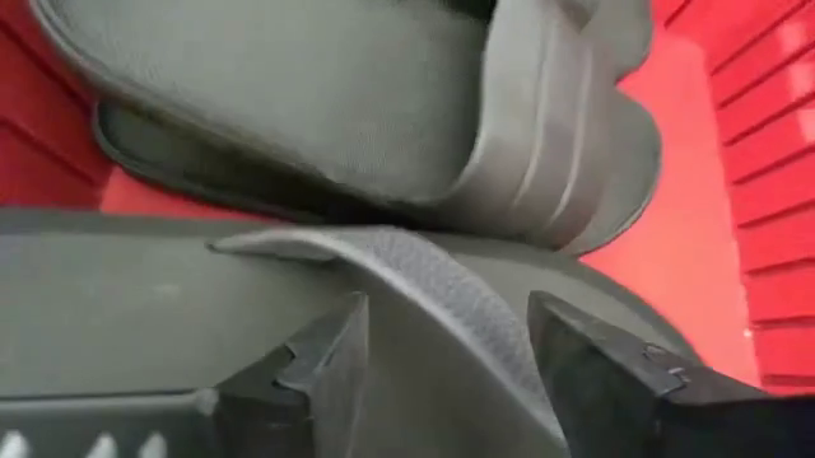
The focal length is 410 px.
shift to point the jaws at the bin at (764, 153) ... 20.9 cm right, then 1.6 cm up
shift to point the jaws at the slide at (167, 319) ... 8.8 cm left, then 1.5 cm down
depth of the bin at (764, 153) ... 25.3 cm
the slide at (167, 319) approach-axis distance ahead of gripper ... 1.6 cm
